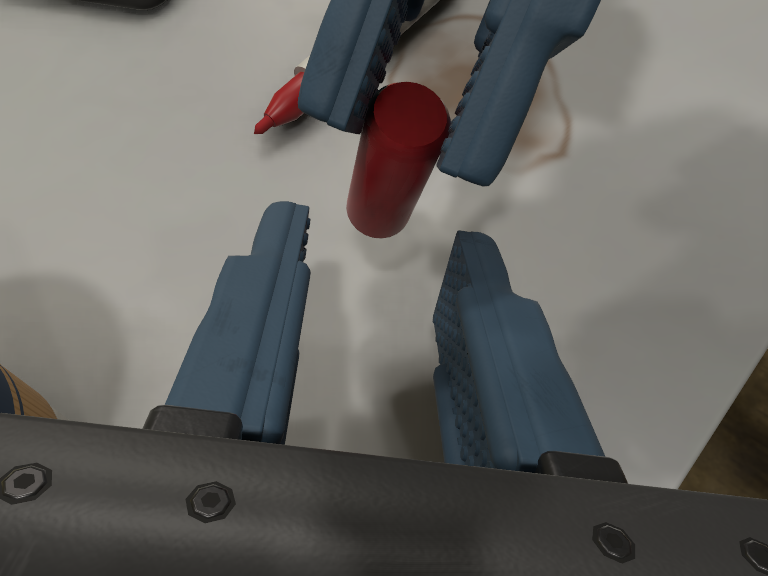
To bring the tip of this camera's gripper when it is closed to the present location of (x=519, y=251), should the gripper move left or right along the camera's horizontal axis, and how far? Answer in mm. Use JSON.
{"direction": "right", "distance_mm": 49}

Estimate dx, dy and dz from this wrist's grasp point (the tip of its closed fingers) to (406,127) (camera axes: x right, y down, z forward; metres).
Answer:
(0.007, -0.026, -0.036)

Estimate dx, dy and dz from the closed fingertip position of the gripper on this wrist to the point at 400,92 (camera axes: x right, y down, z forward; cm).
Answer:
(0.6, -3.4, -3.3)

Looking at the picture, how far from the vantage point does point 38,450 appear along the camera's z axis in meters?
0.06

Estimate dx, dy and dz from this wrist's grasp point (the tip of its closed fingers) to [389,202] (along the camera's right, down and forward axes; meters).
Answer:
(0.004, -0.014, -0.015)

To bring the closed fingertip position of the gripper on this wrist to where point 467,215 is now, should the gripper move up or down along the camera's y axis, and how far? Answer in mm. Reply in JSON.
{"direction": "up", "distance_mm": 20}

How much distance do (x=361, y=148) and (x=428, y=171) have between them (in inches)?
0.61

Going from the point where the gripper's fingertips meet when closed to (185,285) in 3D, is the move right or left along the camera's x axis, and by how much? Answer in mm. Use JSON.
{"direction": "left", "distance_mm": 70}

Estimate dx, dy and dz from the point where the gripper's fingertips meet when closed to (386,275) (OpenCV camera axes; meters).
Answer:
(0.003, 0.002, 0.051)

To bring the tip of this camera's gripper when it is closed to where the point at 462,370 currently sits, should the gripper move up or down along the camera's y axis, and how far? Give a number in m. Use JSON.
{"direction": "down", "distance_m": 0.024}

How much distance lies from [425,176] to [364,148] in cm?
1.5

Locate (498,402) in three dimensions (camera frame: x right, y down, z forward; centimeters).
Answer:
(1.9, 1.9, 9.6)

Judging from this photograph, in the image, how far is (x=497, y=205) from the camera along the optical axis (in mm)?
212

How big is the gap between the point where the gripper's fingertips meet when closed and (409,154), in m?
0.04

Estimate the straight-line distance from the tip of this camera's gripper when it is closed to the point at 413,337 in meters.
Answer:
0.05

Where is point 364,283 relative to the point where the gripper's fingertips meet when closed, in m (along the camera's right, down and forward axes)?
(-0.004, 0.005, 0.050)

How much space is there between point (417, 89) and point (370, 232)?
4.6cm

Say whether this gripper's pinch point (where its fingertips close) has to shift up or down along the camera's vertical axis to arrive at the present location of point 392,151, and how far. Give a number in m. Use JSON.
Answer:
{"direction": "up", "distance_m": 0.021}

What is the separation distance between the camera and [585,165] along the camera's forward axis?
0.21 metres

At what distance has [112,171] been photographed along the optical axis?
0.809ft
